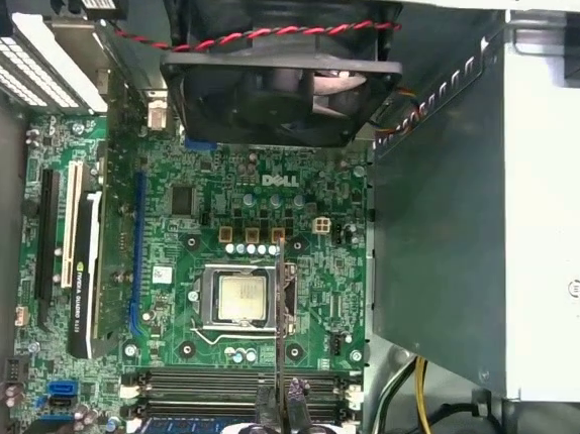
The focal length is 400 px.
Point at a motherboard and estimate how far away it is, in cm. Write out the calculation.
Location: (157, 234)
Edges: (19, 264), (363, 302)
Span in the image = √((363 - 19)² + (302 - 264)²) = 346 px
Physical span ≈ 24.5 cm
Depth = focal length × physical span / span in the image = 400 × 24.5 / 346 = 28.3 cm
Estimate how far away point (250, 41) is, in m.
0.144
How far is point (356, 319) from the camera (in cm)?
28.6
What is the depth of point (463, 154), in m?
0.179
